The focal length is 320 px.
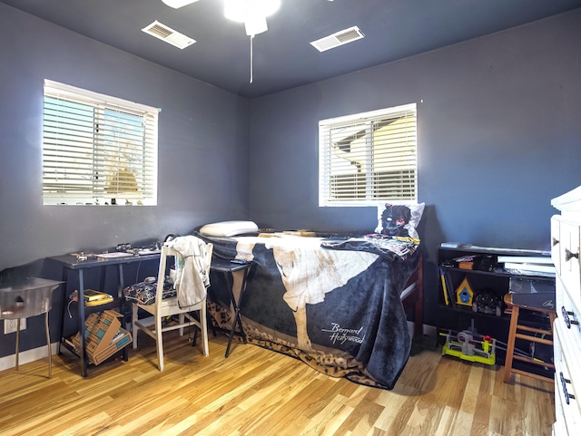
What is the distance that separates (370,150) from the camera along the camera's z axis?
3.41 meters

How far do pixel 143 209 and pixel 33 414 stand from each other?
5.86 ft

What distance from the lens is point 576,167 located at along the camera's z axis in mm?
2381

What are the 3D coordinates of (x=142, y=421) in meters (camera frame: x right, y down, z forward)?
(-0.81, 1.11, 1.77)

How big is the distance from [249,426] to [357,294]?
1.06 meters

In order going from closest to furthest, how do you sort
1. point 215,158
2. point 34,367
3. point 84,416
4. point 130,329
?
point 84,416 < point 34,367 < point 130,329 < point 215,158

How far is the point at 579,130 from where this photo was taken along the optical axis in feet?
7.80

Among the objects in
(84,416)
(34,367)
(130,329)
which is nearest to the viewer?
(84,416)

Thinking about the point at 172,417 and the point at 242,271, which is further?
the point at 242,271

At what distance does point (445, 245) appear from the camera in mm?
2648

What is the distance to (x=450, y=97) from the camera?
9.48ft

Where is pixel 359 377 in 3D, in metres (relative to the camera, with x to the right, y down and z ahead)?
(0.47, 1.08, 2.20)

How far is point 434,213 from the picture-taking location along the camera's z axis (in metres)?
2.96

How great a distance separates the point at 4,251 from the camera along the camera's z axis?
234 cm

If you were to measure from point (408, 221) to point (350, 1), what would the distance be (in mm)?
1792

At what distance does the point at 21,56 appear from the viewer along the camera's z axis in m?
2.41

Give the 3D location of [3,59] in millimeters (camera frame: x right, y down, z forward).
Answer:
(-2068, -1143, 2330)

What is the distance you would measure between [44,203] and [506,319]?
361 centimetres

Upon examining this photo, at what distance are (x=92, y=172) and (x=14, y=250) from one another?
85 centimetres

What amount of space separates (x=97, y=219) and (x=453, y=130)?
3235mm

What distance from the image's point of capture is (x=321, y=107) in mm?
3668

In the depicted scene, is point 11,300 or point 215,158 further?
point 215,158

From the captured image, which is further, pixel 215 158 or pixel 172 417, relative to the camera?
pixel 215 158
